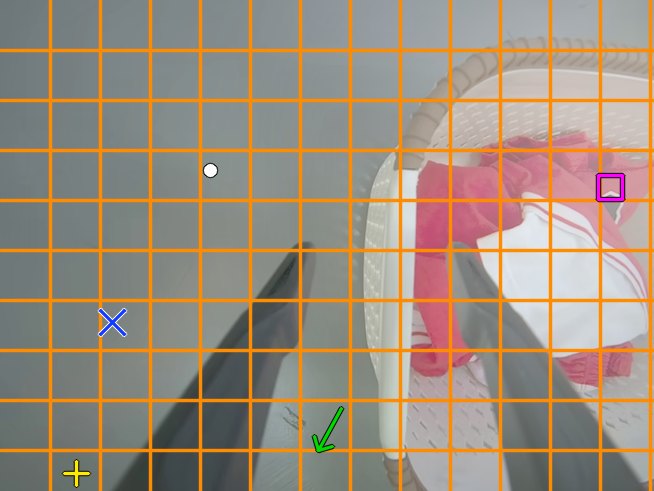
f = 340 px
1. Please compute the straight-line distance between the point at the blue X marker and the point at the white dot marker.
Roughly 12.6cm.
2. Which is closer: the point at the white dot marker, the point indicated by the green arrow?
Closer: the point at the white dot marker
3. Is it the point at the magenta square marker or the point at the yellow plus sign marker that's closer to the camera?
the point at the magenta square marker
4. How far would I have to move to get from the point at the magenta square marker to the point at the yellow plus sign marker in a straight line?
It's about 44.1cm.
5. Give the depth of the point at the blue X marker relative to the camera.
I'd estimate 24.9cm.
